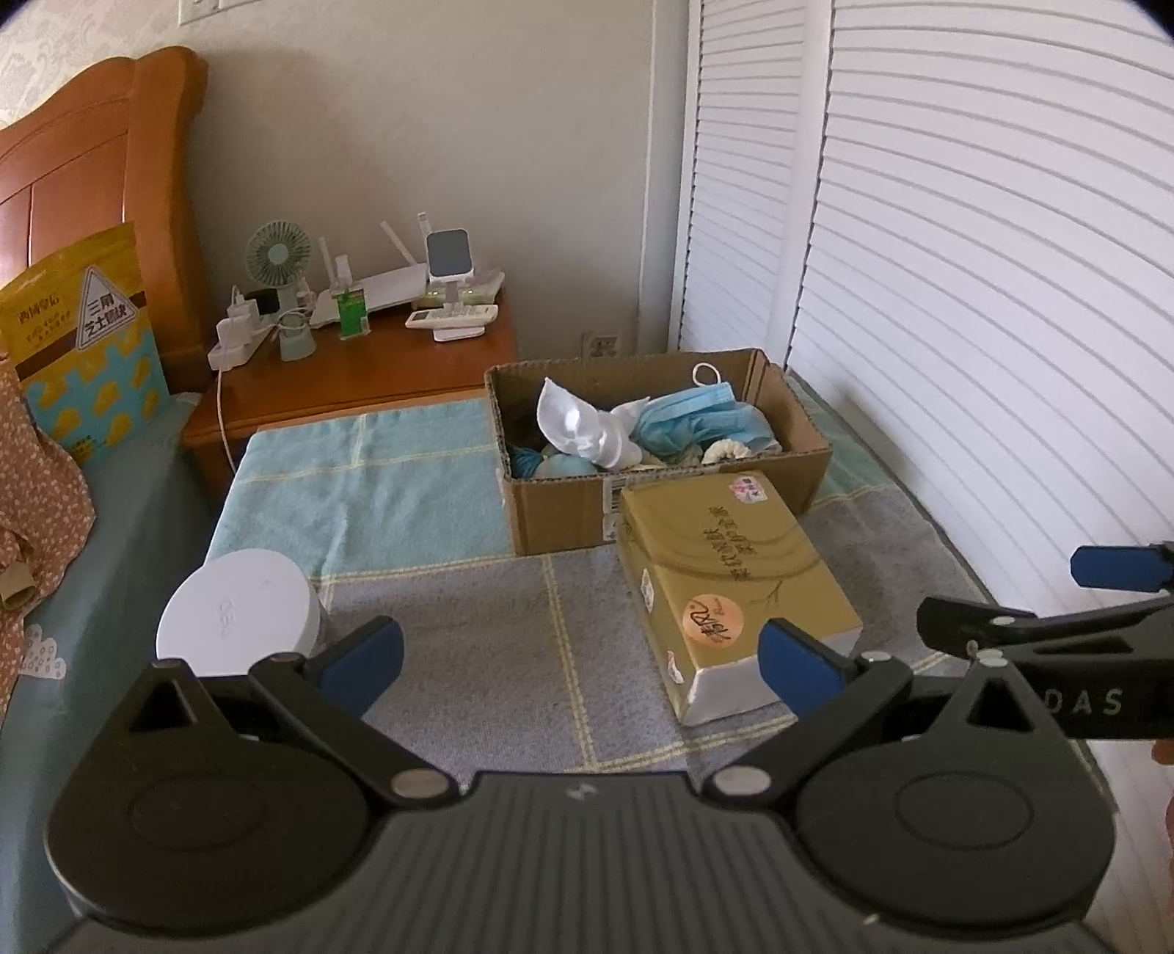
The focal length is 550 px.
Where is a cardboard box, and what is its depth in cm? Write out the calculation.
Location: (715, 555)
Endpoints: (641, 616), (816, 552)
Apparent size = sqrt((816 - 641)^2 + (616 - 552)^2) = 186 px
Real size: about 10.2 cm
Distance from the camera = focal length * real size / apparent size = 550 * 10.2 / 186 = 30.2 cm
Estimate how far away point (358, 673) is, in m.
0.109
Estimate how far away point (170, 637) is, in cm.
21.6
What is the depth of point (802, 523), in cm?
37.6
